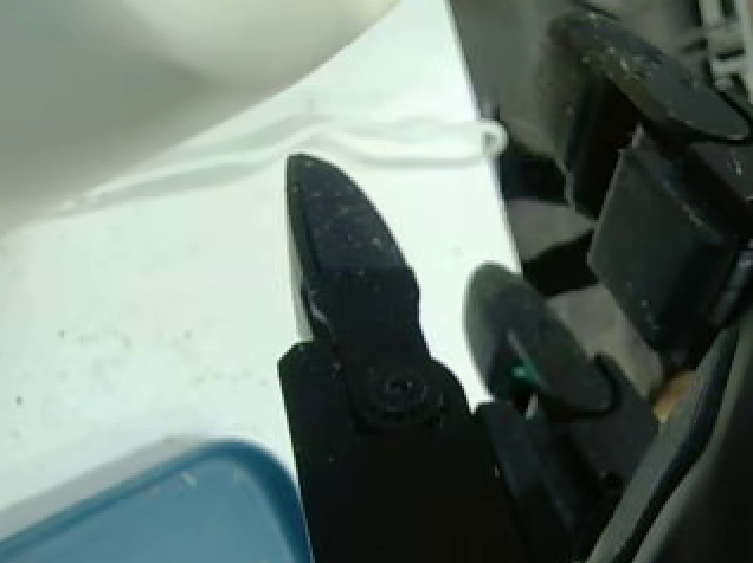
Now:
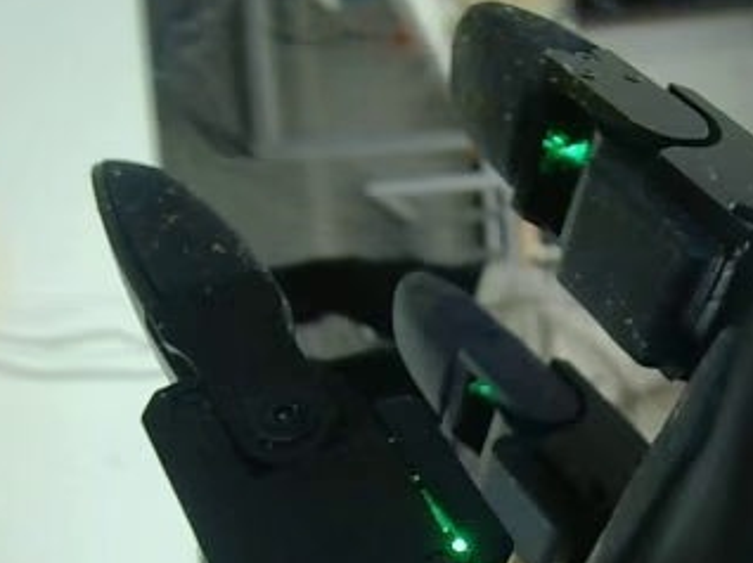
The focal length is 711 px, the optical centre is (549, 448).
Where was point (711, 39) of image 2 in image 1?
out of view
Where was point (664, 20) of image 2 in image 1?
out of view
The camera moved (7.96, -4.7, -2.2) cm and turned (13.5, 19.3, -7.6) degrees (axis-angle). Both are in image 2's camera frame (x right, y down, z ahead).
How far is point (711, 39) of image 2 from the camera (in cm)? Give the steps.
Match in image 1: out of view, so can't triangulate
Depth by eye ~ 429.5 cm
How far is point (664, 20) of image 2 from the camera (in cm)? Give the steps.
Match in image 1: out of view, so can't triangulate
Depth by eye ~ 431.0 cm
